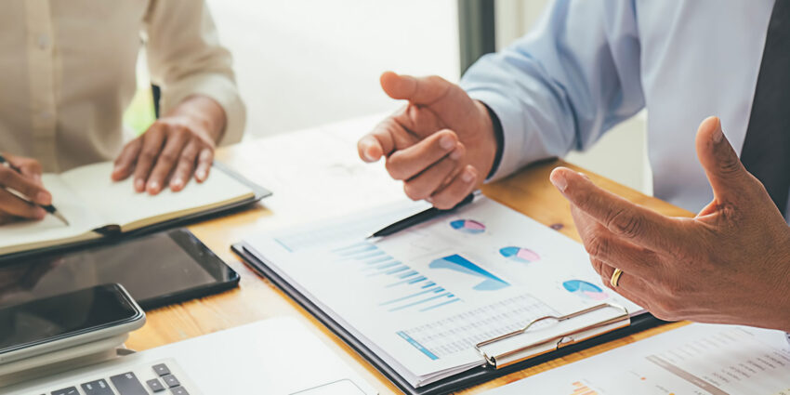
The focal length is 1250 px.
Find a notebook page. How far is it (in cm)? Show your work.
Location: (147, 204)
Endpoints: (63, 180), (251, 195)
Span in pixels = √((251 - 63)² + (195 - 180)²) = 189 px
Real span ≈ 18.1 cm
Depth = focal length × real span / span in pixels = 1250 × 18.1 / 189 = 119.7 cm
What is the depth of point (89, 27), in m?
1.475
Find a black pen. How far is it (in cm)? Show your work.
Location: (419, 218)
Endpoints: (367, 237), (477, 193)
Span in pixels = √((477 - 367)² + (237 - 193)²) = 118 px
Real span ≈ 10.4 cm
Depth = focal length × real span / span in pixels = 1250 × 10.4 / 118 = 110.2 cm
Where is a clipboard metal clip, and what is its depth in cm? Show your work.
Location: (553, 338)
Endpoints: (482, 357), (629, 314)
Span in pixels = √((629 - 482)² + (357 - 314)²) = 153 px
Real span ≈ 11.0 cm
Depth = focal length × real span / span in pixels = 1250 × 11.0 / 153 = 89.9 cm
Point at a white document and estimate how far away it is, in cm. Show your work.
Location: (436, 282)
Endpoints: (252, 251), (639, 309)
Span in pixels = √((639 - 252)² + (309 - 251)²) = 391 px
Real span ≈ 31.3 cm
Depth = focal length × real span / span in pixels = 1250 × 31.3 / 391 = 100.1 cm
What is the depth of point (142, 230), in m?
1.149
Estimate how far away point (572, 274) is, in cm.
99.4
